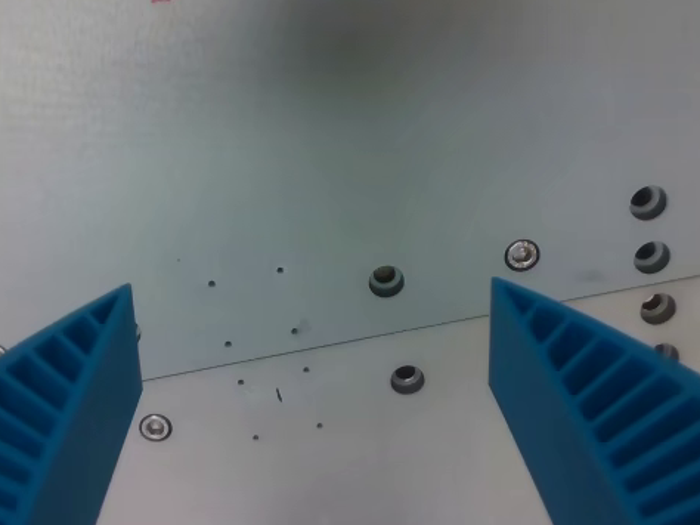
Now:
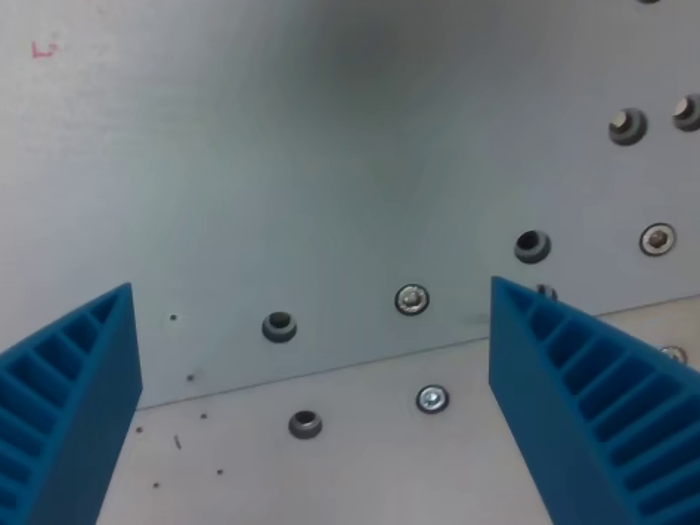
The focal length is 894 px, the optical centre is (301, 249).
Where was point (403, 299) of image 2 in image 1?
[513, 255]
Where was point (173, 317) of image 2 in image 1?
[280, 269]
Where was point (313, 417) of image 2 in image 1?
[414, 372]
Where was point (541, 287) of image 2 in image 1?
[650, 246]
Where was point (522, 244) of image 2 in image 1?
[636, 201]
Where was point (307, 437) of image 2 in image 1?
[409, 392]
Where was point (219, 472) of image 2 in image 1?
[318, 426]
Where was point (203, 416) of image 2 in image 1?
[305, 369]
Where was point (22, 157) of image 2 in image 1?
[142, 105]
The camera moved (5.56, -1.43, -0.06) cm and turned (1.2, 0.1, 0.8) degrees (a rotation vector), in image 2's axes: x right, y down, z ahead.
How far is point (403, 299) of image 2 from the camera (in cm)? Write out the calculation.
Match in image 1: (513, 255)
Lens distortion: small
With the camera's turn undone = (513, 255) rotated by (-1.2, -0.1, -0.8) degrees = (512, 271)
Disparity in x = 512 − 403 = 109 px
Pixels from centre = 512 − 301 = 211 px
Depth = (focal length × move right − pixels from centre × move ahead) ÷ disparity = (894 × 5.56 − 211 × (-0.06)) ÷ 109 = (4970.64 − (-12.66)) ÷ 109 = 4983.3 ÷ 109 = 45.7 cm
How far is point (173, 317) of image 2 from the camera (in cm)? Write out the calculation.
Match in image 1: (280, 269)
Lens distortion: small
With the camera's turn undone = (280, 269) rotated by (-1.2, -0.1, -0.8) degrees = (279, 288)
Disparity in x = 279 − 173 = 106 px
Pixels from centre = 279 − 301 = -22 px
Depth = (focal length × move right − pixels from centre × move ahead) ÷ disparity = (894 × 5.56 − (-22) × (-0.06)) ÷ 106 = (4970.64 − 1.32) ÷ 106 = 4969.32 ÷ 106 = 46.9 cm
